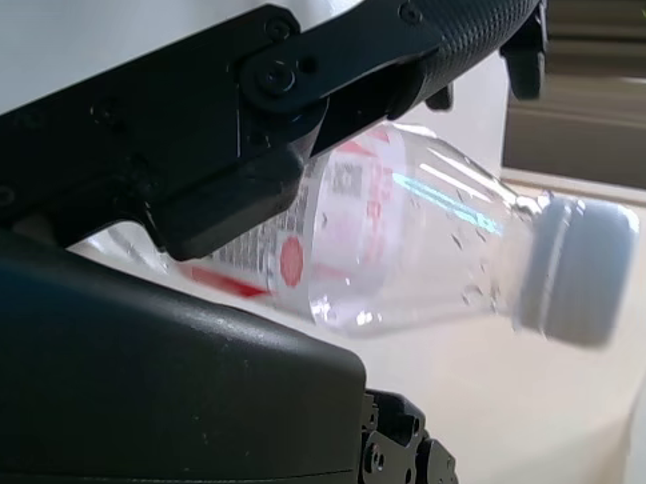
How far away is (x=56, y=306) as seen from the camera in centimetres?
5.4

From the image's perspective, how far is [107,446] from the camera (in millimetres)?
58

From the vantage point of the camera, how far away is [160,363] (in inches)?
2.44

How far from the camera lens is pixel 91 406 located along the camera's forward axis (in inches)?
2.23

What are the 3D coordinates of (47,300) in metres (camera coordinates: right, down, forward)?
(-0.028, 0.006, 0.054)

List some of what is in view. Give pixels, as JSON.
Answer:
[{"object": "bottle", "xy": [426, 223]}]

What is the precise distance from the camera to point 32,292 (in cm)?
5.3

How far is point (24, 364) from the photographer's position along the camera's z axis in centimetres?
5.2

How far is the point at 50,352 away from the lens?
5.4 cm

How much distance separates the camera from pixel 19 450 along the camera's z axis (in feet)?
0.170

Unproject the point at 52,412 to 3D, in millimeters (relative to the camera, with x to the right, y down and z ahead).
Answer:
(-27, 17, 54)
